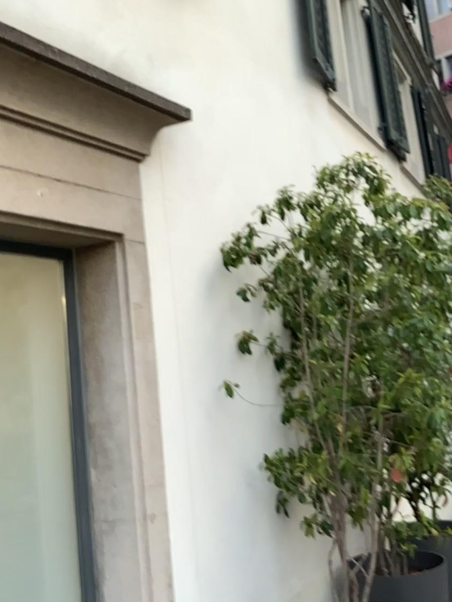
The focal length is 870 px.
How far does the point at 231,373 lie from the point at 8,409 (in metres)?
1.01

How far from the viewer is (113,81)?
337 centimetres

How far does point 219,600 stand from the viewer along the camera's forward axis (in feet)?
12.4

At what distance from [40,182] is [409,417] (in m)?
1.90

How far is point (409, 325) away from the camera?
380cm

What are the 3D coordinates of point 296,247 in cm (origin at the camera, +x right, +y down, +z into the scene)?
(34, -26, 416)

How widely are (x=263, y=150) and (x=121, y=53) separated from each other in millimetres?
1509

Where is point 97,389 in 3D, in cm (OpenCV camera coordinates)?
(-50, 35, 349)

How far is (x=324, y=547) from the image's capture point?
4.69 metres

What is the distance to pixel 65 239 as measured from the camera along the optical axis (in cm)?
337

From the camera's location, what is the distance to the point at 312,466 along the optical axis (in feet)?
13.0

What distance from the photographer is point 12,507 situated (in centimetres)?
378

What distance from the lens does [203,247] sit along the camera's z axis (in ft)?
13.4

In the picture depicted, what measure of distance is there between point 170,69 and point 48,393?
1.57 metres

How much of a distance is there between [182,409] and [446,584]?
1.80m

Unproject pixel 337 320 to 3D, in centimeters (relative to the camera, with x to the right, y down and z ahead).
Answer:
(50, 9, 392)

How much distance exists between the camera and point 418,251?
12.7ft
